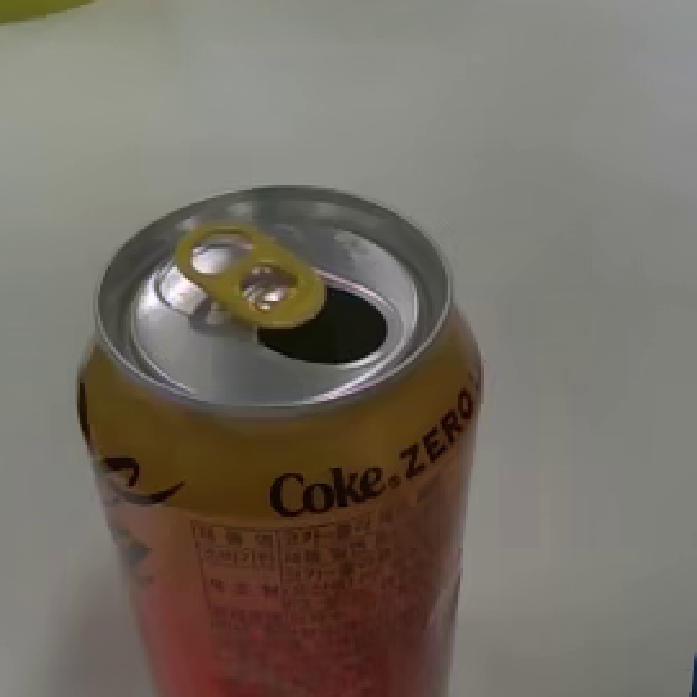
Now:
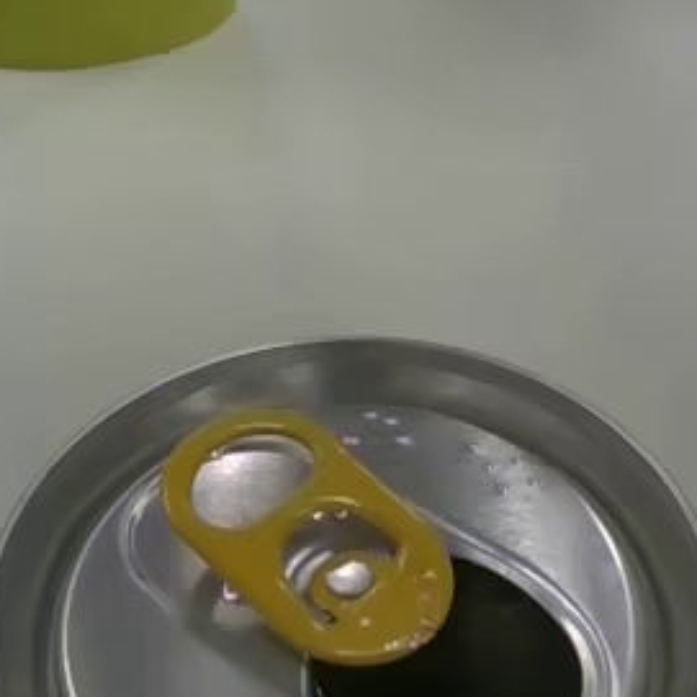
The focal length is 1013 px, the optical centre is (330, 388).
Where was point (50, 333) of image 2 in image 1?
[22, 248]
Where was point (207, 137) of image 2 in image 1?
[135, 79]
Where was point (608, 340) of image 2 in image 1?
[472, 228]
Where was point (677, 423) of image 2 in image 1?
[523, 285]
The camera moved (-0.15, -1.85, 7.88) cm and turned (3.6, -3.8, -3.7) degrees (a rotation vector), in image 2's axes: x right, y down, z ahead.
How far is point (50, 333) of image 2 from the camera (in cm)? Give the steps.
Match in image 1: (22, 248)
Lens distortion: small
With the camera's turn undone = (22, 248) rotated by (-3.6, 3.8, 3.7) degrees = (103, 297)
Disparity in x = 103 - 50 = 53 px
Pixels from centre = 103 - 330 = -227 px
Depth = (focal length · move right - pixels from centre · move ahead) / disparity = (1013 · (-0.15) - (-227) · 7.88) / 53 = (-151.95 - (-1788.76)) / 53 = 1636.81 / 53 = 30.9 cm
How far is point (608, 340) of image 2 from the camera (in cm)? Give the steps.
Match in image 1: (472, 228)
Lens distortion: small
With the camera's turn undone = (472, 228) rotated by (-3.6, 3.8, 3.7) degrees = (548, 303)
Disparity in x = 548 - 608 = -60 px
Pixels from centre = 548 - 330 = 218 px
Depth = (focal length · move right - pixels from centre · move ahead) / disparity = (1013 · (-0.15) - 218 · 7.88) / (-60) = (-151.95 - 1717.84) / (-60) = -1869.79 / (-60) = 31.2 cm
